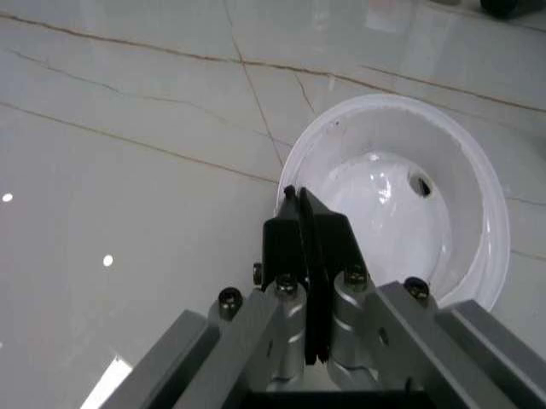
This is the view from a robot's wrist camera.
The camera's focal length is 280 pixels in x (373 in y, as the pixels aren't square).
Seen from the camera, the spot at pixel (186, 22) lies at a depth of 28 cm.
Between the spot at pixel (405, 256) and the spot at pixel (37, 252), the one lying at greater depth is the spot at pixel (405, 256).
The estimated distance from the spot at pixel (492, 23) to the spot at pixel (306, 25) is 26 cm.
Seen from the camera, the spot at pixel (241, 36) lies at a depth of 27 cm.
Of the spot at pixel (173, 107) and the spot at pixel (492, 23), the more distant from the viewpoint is the spot at pixel (492, 23).
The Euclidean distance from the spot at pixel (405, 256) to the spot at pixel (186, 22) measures 26 cm.
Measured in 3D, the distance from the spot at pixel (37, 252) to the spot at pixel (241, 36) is 22 cm.
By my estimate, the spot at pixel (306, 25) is 30 cm from the camera.
